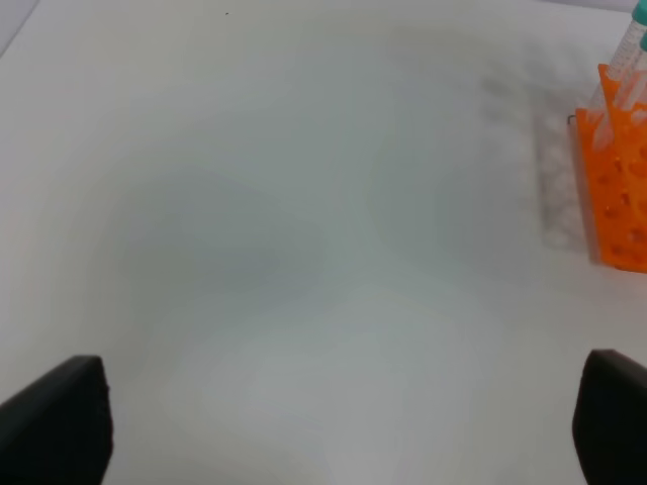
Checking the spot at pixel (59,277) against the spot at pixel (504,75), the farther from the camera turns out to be the spot at pixel (504,75).
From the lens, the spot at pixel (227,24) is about 24.2 inches away.
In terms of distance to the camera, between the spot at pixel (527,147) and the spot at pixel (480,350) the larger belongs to the spot at pixel (527,147).
